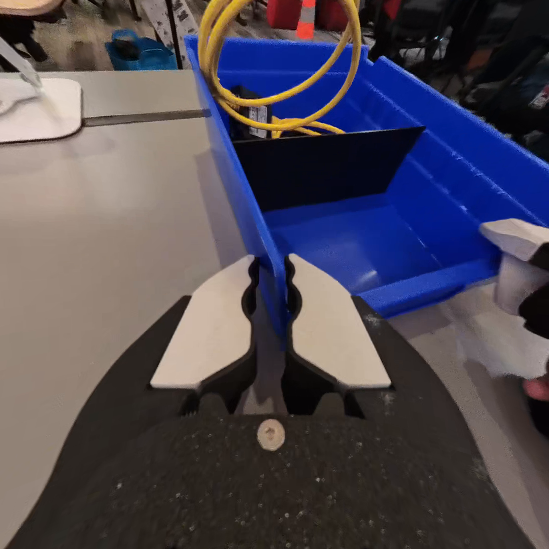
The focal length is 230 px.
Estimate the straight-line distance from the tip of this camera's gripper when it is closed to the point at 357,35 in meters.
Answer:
0.181

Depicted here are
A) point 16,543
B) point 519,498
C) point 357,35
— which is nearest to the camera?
point 16,543

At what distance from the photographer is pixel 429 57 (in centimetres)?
239.2

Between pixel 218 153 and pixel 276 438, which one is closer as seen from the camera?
pixel 276 438

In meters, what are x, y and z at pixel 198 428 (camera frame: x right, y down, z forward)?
(-0.016, 0.033, 0.050)

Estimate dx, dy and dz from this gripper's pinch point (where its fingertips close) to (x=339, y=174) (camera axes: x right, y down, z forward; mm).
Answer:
(67, -92, 92)

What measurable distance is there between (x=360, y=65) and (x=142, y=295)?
35.6 cm

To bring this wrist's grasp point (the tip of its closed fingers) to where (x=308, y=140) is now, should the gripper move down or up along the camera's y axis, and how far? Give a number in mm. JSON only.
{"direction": "up", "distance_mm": 103}

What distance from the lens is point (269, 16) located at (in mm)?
3096

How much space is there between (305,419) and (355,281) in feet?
0.582

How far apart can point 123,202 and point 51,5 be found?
6.44 inches

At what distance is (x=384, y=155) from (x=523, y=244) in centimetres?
14.2

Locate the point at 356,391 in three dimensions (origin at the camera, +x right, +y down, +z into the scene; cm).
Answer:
(2.2, 3.1, 6.2)

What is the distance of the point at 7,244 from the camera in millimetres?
194

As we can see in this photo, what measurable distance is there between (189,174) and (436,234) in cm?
27.7

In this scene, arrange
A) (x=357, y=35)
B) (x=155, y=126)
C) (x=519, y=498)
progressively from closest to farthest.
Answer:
(x=519, y=498), (x=357, y=35), (x=155, y=126)

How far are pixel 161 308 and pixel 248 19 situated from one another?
15.414ft

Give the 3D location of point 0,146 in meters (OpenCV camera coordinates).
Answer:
(-0.307, -0.144, 0.258)

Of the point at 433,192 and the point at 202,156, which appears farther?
the point at 202,156

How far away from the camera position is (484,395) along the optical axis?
0.172m

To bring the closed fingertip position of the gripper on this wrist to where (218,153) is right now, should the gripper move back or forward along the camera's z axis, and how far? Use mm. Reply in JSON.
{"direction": "forward", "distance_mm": 71}

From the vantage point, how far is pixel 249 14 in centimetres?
333.7

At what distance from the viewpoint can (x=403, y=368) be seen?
0.218ft

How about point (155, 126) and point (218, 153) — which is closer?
point (218, 153)

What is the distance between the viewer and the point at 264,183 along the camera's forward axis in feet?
0.704

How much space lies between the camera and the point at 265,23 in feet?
10.448

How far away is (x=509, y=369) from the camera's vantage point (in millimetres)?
184
